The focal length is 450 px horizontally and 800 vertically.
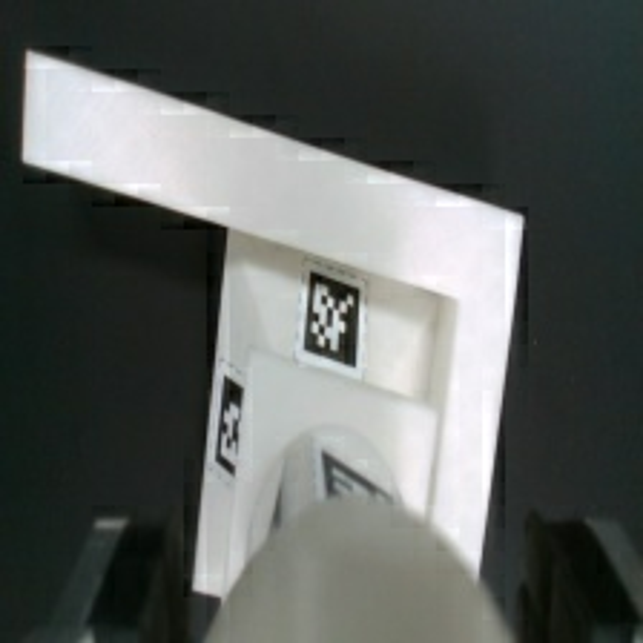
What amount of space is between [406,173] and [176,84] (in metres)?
0.10

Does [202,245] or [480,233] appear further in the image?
[202,245]

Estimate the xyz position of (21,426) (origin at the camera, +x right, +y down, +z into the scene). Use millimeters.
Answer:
(-126, 26, 187)

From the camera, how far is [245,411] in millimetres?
128

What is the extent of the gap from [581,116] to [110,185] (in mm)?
184

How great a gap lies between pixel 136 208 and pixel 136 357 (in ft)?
0.11

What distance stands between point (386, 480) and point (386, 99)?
9.6 cm

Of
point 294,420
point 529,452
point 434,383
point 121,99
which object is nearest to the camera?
point 294,420

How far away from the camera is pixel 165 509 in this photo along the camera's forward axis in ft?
0.64

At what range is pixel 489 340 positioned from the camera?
16.5 centimetres

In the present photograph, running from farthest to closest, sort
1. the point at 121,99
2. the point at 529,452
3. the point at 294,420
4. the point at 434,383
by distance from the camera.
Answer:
the point at 529,452
the point at 434,383
the point at 121,99
the point at 294,420

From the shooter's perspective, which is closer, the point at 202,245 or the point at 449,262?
the point at 449,262

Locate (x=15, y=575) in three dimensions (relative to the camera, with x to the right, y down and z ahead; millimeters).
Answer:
(-132, 62, 192)

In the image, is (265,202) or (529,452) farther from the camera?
(529,452)

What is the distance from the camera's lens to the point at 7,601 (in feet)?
0.63

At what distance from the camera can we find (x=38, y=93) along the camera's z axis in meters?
0.15

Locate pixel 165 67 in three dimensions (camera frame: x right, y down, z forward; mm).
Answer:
(-64, -55, 179)

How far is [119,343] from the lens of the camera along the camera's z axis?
18.7 centimetres

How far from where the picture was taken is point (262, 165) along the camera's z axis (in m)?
0.15

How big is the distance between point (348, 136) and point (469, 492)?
91 mm

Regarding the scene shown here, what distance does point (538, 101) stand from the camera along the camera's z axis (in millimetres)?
189

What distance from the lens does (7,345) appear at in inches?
7.26

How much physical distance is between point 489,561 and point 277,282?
119mm
